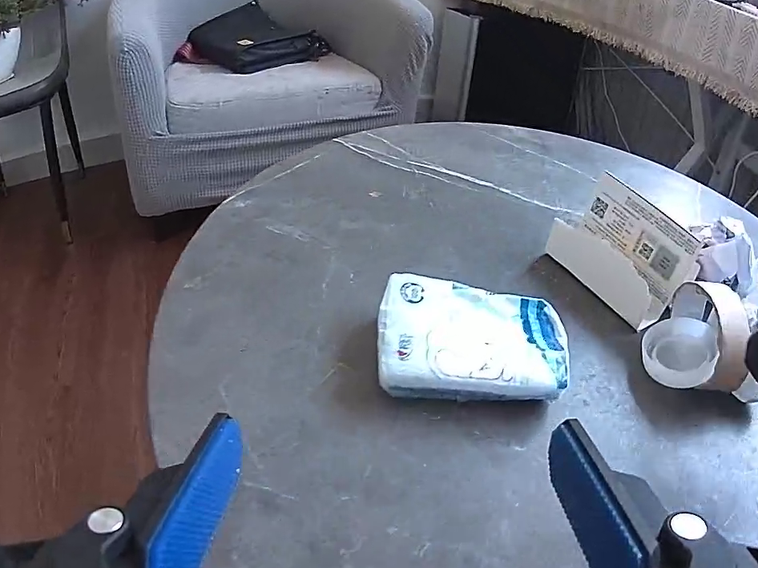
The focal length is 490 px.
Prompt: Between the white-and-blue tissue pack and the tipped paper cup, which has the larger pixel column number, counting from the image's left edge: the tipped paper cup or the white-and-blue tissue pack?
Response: The tipped paper cup.

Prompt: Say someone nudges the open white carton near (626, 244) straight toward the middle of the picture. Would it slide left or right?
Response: Left.

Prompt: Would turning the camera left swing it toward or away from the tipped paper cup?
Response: Away from.

